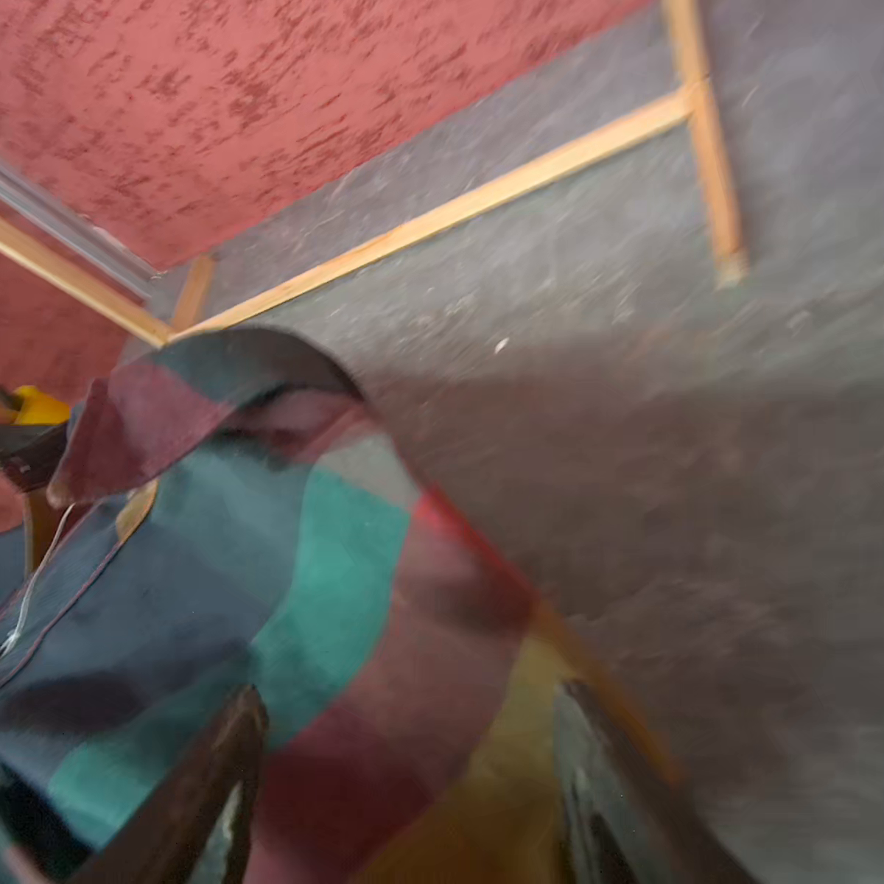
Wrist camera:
Q: Please report the distance between the fingertips and the fabric at pixel (295, 575). A rough figure will do.
A: 0.07 m.
